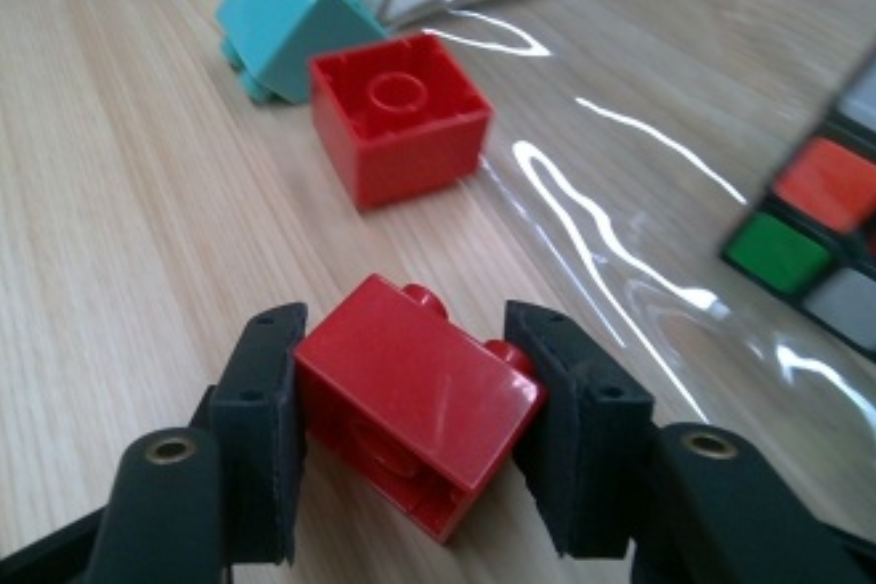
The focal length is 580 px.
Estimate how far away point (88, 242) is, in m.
0.132
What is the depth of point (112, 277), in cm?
12.7
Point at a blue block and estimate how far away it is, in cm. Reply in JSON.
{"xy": [285, 25], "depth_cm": 13.9}
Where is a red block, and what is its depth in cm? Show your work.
Pixel: (423, 399)
Opposite edges: (327, 319), (500, 464)
Span in the image = √((500 - 327)² + (464 - 319)²) = 226 px
Real span ≈ 2.9 cm
Distance = focal length · real span / span in the image = 580 · 2.9 / 226 = 7.4 cm
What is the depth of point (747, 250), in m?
0.125
